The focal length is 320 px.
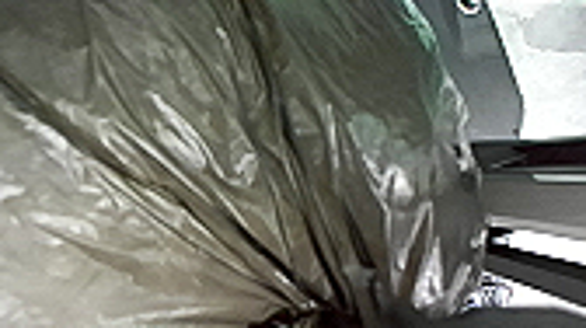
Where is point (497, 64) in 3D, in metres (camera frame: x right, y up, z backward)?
(0.345, 0.169, -0.535)

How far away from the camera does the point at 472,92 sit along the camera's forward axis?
0.527 m

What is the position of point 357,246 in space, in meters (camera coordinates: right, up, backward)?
(0.028, -0.035, -0.136)

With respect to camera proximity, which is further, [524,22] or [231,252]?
[524,22]

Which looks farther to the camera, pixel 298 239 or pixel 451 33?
pixel 451 33

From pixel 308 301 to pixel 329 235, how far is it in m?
0.030

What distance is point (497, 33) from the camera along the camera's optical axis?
1.758 feet

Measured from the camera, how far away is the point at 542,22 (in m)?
1.093

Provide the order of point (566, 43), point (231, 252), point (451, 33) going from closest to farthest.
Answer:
1. point (231, 252)
2. point (451, 33)
3. point (566, 43)

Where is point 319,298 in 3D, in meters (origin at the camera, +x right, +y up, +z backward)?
(0.011, -0.057, -0.135)

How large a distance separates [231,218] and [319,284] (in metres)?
0.047

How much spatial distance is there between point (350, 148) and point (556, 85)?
130.6 centimetres

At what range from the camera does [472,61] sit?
0.526m

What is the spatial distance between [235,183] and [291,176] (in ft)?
0.078

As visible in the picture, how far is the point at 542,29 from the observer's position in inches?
43.35

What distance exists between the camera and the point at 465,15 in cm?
51.9

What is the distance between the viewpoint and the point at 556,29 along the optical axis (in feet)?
3.474

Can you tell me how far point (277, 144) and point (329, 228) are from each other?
42 millimetres

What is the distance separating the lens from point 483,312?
0.382 feet

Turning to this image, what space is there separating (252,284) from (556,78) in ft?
4.473

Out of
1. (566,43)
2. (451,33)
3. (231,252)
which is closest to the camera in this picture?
(231,252)

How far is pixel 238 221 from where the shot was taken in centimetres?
13.1

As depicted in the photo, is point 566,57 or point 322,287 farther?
point 566,57
